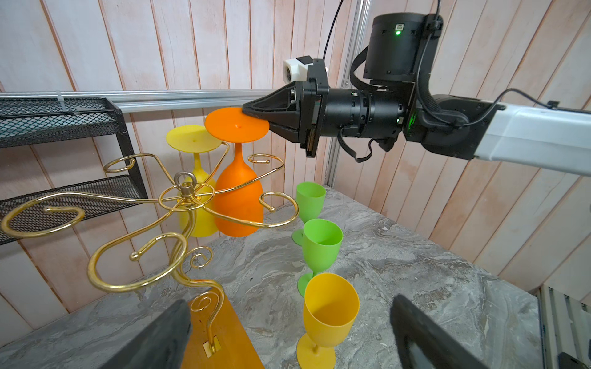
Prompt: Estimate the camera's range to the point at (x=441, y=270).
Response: Approximately 58.0 centimetres

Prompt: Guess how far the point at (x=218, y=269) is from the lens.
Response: Approximately 52.3 centimetres

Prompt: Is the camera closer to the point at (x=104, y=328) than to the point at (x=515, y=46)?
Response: Yes

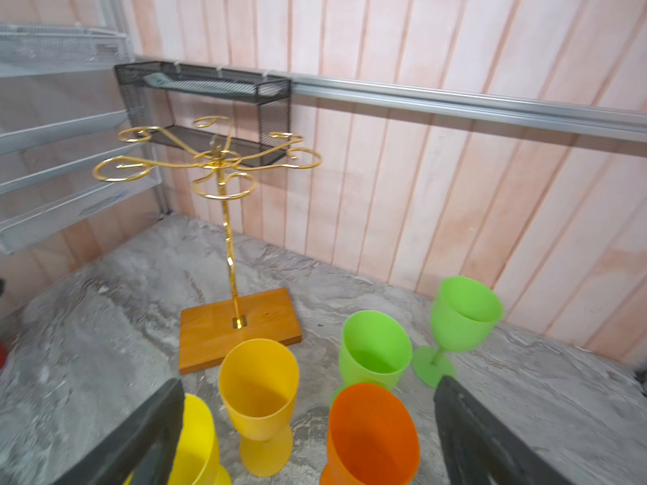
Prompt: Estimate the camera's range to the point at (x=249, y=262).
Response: Approximately 68.0 centimetres

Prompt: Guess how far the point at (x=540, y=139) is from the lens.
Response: Approximately 44.7 centimetres

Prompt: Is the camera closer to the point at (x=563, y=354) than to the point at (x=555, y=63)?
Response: No

